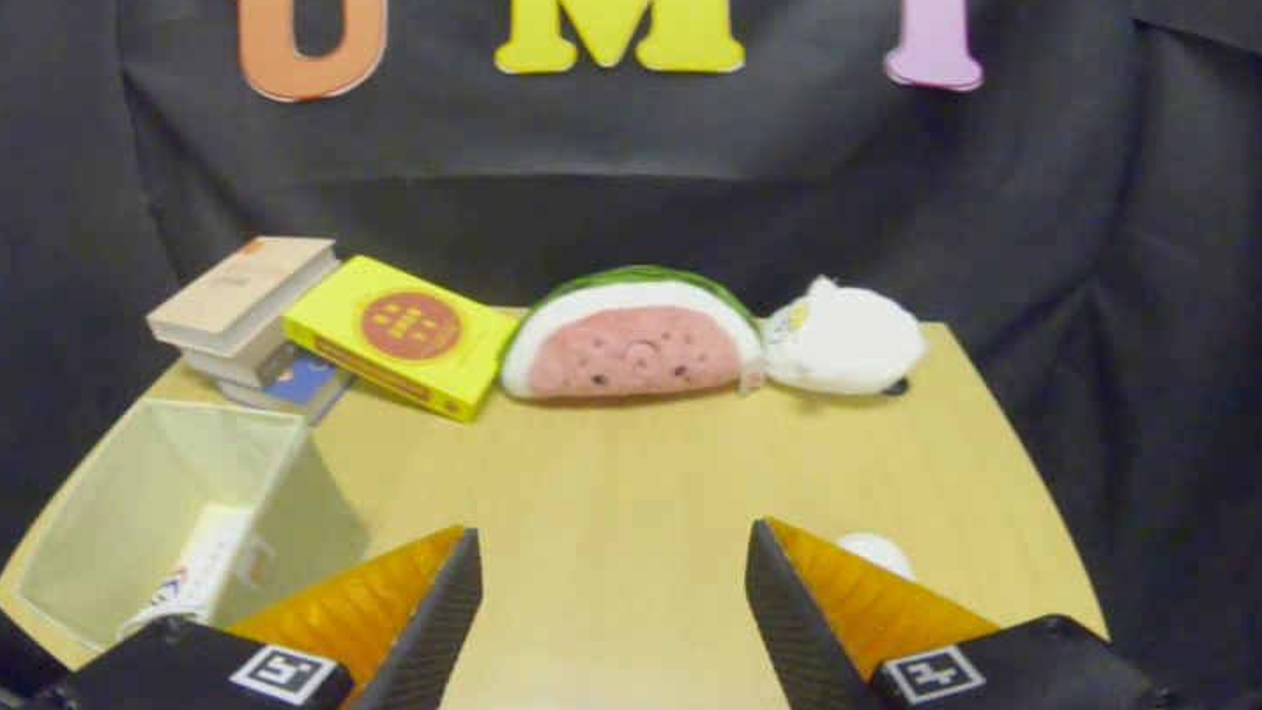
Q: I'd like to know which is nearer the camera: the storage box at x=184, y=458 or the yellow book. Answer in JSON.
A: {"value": "storage box"}
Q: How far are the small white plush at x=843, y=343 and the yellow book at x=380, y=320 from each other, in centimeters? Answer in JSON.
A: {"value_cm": 54}
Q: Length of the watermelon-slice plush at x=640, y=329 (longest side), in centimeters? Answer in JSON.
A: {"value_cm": 27}
